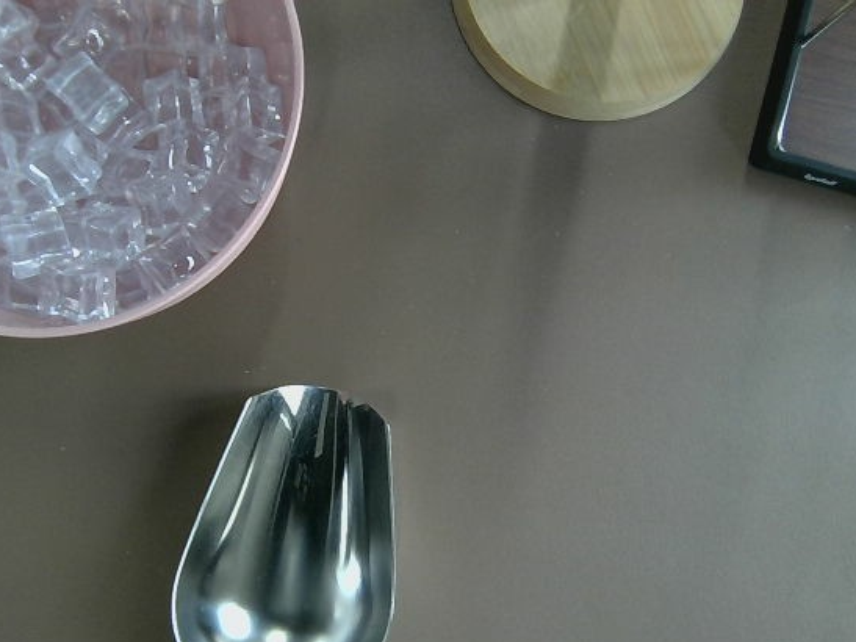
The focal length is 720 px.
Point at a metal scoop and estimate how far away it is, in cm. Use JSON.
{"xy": [284, 580], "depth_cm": 33.4}
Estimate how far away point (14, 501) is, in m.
0.362
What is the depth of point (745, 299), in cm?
36.7
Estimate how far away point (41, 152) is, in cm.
31.1
